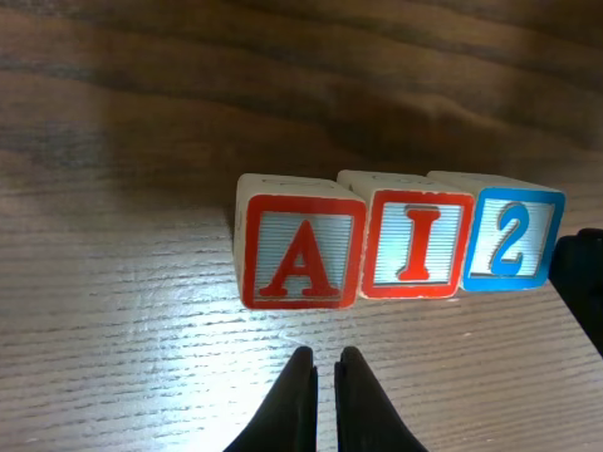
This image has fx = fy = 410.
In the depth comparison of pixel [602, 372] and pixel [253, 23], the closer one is pixel [253, 23].
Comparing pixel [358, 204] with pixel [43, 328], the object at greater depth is pixel [43, 328].
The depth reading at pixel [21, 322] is 11.7 centimeters.
